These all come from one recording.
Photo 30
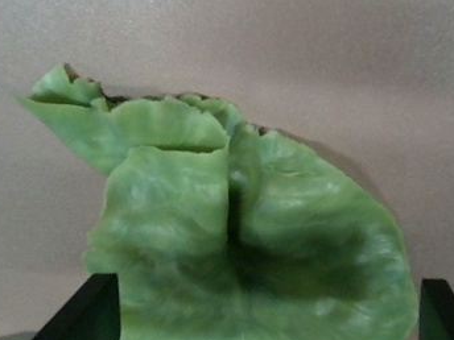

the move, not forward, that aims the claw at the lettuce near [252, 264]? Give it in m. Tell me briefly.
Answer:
Just 0.01 m to the left and 0.01 m up.
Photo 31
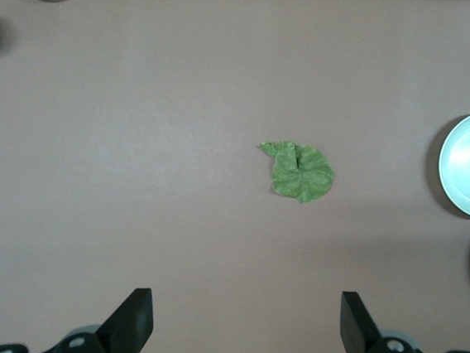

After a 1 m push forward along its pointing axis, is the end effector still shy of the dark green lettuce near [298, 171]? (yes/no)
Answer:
No
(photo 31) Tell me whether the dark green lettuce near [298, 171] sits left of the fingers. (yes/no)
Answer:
No
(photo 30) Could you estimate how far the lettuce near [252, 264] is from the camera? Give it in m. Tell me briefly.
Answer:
About 0.17 m.
